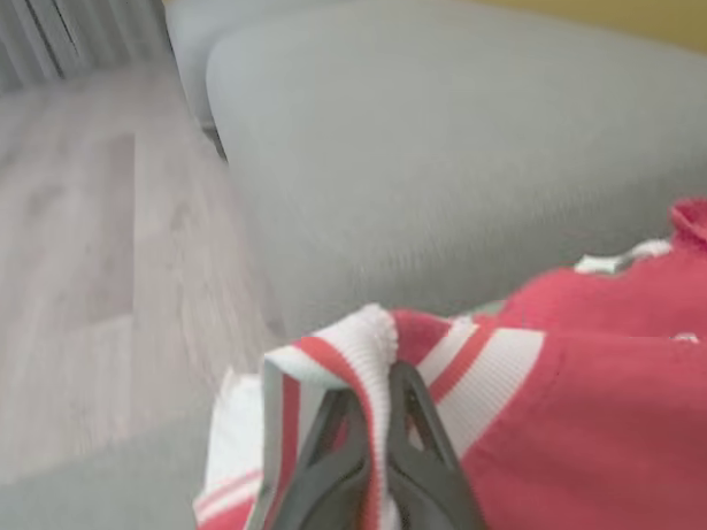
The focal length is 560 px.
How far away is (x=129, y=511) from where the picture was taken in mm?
231

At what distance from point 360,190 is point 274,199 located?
5.01 inches

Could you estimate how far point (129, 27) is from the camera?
10.035 ft

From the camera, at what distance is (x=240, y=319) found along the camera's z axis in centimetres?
97.6

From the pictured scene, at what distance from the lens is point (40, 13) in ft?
9.56

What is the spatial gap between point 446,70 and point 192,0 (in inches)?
57.69

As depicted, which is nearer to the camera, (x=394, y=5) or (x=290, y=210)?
(x=290, y=210)

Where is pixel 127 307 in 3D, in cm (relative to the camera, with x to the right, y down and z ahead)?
(-42.5, 8.2, 107.4)

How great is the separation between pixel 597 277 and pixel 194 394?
0.70 m

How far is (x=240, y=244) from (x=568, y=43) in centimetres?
72.5

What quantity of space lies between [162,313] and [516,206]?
30.06 inches

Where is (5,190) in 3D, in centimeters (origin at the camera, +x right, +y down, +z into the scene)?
(-104.9, -22.3, 175.8)

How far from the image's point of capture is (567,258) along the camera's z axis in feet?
1.49

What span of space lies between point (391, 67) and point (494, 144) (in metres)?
0.28

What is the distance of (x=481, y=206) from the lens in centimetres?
46.1

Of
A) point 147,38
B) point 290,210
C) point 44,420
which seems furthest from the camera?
point 147,38

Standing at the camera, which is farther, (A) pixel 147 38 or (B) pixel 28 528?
(A) pixel 147 38

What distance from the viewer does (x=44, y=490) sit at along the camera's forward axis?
25.6 cm

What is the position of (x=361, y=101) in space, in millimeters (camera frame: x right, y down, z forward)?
(10, -183, 662)

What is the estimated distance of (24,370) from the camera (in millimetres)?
960

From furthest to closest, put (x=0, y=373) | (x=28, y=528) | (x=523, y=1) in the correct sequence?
(x=523, y=1) > (x=0, y=373) > (x=28, y=528)

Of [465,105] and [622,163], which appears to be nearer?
[622,163]

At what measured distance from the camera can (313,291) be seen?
49.1 centimetres
